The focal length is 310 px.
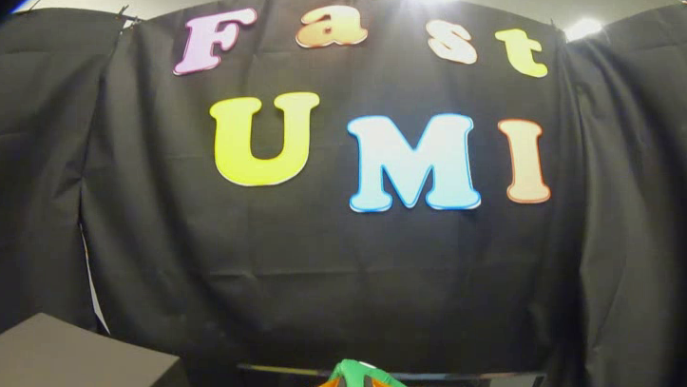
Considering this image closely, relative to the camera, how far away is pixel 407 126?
874 mm

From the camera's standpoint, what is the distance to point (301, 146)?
2.929ft

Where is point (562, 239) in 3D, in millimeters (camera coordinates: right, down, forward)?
(680, 124, 786)

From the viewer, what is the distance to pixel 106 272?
755mm

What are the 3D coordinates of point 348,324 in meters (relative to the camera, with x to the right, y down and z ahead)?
(0.010, 0.418, 0.799)

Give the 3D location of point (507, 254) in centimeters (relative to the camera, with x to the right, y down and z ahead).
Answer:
(48.4, 18.6, 80.9)

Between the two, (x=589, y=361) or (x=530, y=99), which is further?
(x=530, y=99)

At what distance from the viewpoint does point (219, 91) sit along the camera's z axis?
911mm

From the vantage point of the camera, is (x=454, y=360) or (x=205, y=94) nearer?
(x=454, y=360)

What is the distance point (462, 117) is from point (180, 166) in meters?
0.851

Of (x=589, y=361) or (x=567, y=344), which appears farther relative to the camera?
(x=567, y=344)

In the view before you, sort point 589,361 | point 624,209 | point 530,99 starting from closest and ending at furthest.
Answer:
point 589,361, point 624,209, point 530,99

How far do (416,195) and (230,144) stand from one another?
22.37 inches

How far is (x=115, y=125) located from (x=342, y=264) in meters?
0.917

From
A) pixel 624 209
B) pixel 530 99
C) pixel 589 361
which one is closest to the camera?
pixel 589 361

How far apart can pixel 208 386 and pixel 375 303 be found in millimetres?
681

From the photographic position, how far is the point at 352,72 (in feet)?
3.047

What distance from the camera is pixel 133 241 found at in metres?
0.813

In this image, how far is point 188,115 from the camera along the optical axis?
88.2cm

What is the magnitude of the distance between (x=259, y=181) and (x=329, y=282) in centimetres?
38.5

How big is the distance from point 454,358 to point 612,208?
2.399ft

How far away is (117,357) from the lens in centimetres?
26.9

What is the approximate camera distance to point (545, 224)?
0.827 meters
